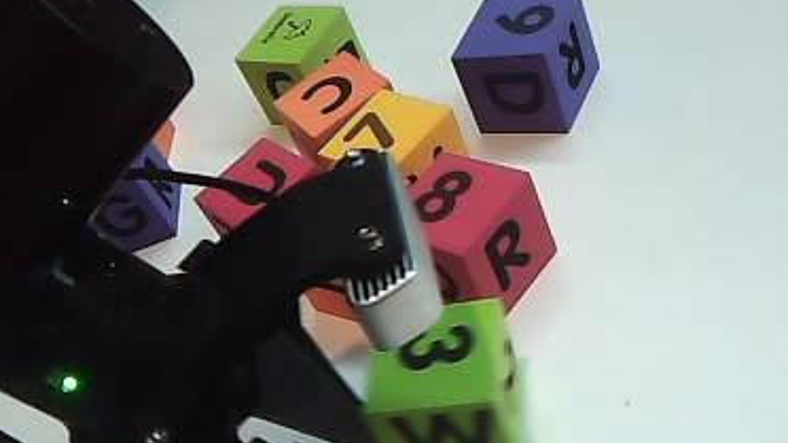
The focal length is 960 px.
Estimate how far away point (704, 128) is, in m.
0.451
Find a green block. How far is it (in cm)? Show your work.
Location: (299, 39)
Edges: (250, 88), (344, 13)
Span in pixels = √((344 - 250)² + (88 - 13)²) = 120 px
True span ≈ 7.1 cm
Depth = focal length · true span / span in pixels = 960 · 7.1 / 120 = 56.8 cm
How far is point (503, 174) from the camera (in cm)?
41.1
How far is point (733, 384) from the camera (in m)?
0.364
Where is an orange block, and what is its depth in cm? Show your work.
Location: (323, 102)
Edges: (290, 130), (367, 64)
Span in pixels = √((367 - 290)² + (130 - 64)²) = 101 px
True span ≈ 5.5 cm
Depth = focal length · true span / span in pixels = 960 · 5.5 / 101 = 52.3 cm
